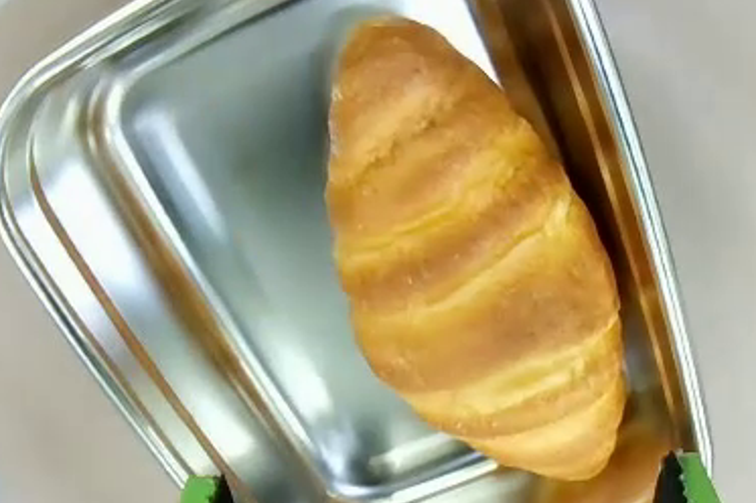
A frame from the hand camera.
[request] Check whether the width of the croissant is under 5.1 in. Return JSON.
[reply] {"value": true}
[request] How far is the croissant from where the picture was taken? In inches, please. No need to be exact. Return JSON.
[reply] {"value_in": 7}
